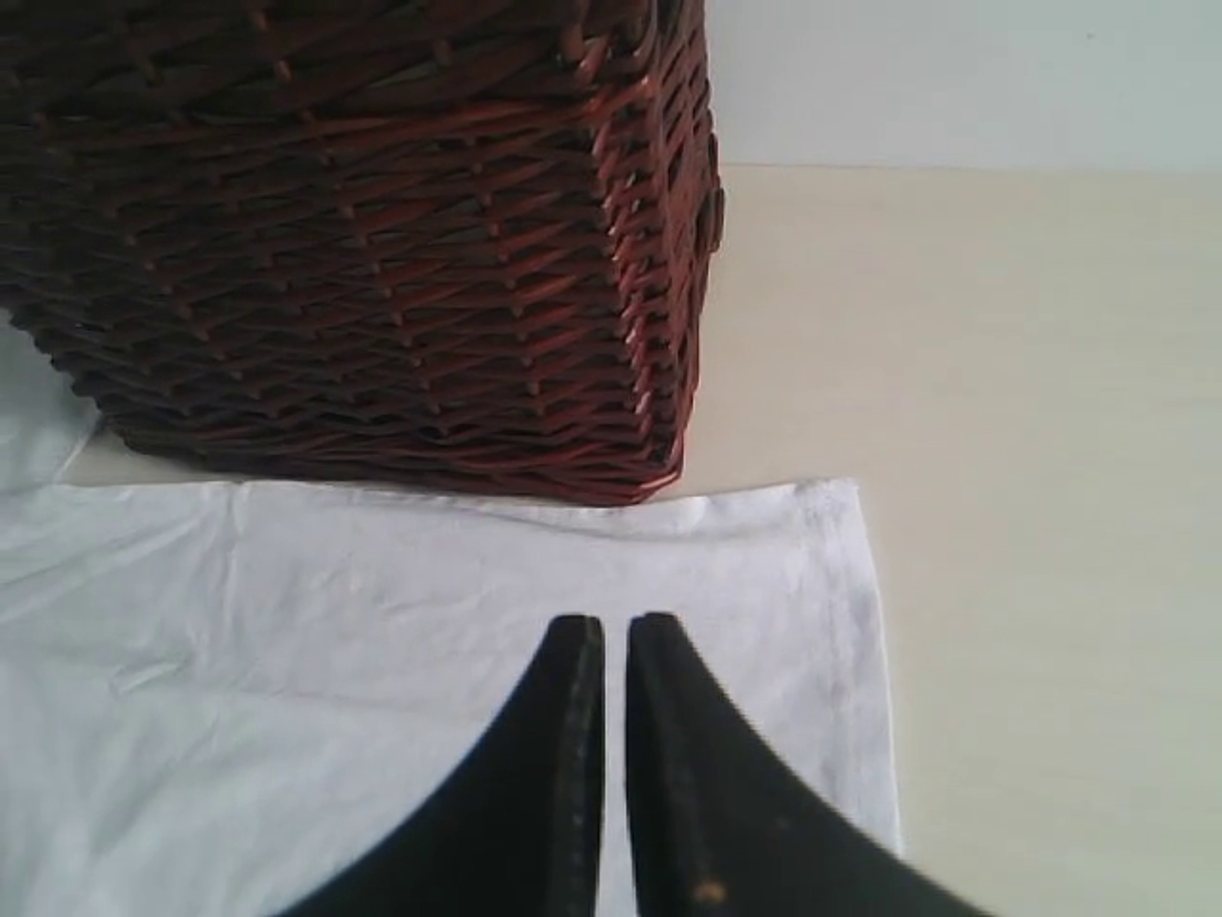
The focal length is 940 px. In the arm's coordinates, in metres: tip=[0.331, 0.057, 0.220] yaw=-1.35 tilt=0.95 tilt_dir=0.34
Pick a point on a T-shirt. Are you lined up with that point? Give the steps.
T-shirt: at (384, 629)
Spot straight below the gripper: (710, 913)
Error right in the picture ≈ -0.131 m
Error up in the picture ≈ 0.108 m
Picture right, in the arm's axes = (cos(yaw), sin(yaw)) = (cos(-1.35), sin(-1.35)) = (0.219, -0.976)
Picture up, in the arm's axes = (-sin(yaw), cos(yaw)) = (0.976, 0.219)
Move = error right × picture right + error up × picture up = -0.131 × (0.219, -0.976) + 0.108 × (0.976, 0.219) = (0.077, 0.152) m
Target = tip + move = (0.331, 0.057) + (0.077, 0.152) = (0.408, 0.209) m
Distance to move = √(0.077² + 0.152²) = 0.170 m
Lined up (within 0.02 m)? 0.170 ≥ 0.02, so no
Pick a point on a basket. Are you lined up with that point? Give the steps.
Basket: at (363, 232)
Spot straight below the gripper: (710, 913)
Error right in the picture ≈ -0.094 m
Error up in the picture ≈ 0.180 m
Picture right, in the arm's axes = (cos(yaw), sin(yaw)) = (cos(-1.35), sin(-1.35)) = (0.219, -0.976)
Picture up, in the arm's axes = (-sin(yaw), cos(yaw)) = (0.976, 0.219)
Move = error right × picture right + error up × picture up = -0.094 × (0.219, -0.976) + 0.180 × (0.976, 0.219) = (0.155, 0.131) m
Target = tip + move = (0.331, 0.057) + (0.155, 0.131) = (0.486, 0.188) m
Distance to move = √(0.155² + 0.131²) = 0.203 m
Lined up (within 0.02 m)? 0.203 ≥ 0.02, so no
